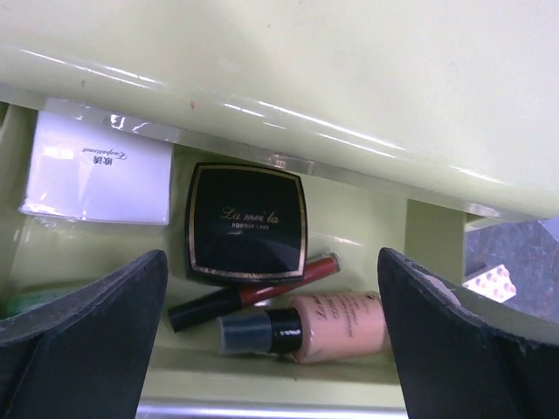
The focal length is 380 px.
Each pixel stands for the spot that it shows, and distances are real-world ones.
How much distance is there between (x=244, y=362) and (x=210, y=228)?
68mm

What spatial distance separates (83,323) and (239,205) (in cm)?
12.6

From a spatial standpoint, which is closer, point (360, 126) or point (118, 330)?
point (118, 330)

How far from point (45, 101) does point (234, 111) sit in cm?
6.5

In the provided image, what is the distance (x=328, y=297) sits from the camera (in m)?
0.21

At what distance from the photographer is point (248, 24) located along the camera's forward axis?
0.443ft

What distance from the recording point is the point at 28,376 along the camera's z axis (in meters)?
0.07

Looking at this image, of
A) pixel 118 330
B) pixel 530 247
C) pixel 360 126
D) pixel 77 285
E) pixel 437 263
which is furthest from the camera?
pixel 530 247

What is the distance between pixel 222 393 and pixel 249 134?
0.10 m

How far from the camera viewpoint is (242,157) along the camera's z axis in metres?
0.16

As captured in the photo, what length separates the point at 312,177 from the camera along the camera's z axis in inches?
9.67

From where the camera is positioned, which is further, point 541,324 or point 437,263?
point 437,263

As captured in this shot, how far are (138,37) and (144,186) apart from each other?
6.5cm

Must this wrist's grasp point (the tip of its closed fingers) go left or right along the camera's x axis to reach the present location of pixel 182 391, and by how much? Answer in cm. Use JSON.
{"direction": "left", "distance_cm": 3.5}

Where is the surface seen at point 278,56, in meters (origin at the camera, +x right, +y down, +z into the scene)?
(-0.001, -0.056, 0.138)

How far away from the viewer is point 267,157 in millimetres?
155

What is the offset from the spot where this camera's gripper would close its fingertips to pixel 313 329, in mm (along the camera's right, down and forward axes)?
(21, 43, 45)

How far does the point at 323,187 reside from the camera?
0.25 metres

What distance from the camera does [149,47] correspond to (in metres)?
0.12

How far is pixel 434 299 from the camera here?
9.6cm

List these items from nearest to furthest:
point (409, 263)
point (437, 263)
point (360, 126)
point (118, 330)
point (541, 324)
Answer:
point (541, 324)
point (118, 330)
point (409, 263)
point (360, 126)
point (437, 263)

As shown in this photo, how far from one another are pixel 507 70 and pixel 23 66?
194 mm

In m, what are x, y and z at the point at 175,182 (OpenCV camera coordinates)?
(-0.059, -0.015, 0.216)

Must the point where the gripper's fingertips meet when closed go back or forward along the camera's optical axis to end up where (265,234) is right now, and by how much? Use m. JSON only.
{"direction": "forward", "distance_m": 0.054}

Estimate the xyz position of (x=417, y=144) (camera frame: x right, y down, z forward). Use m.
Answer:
(0.056, -0.027, 0.155)

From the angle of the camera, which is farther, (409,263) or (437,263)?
(437,263)

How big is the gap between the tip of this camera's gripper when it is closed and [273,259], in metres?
0.05
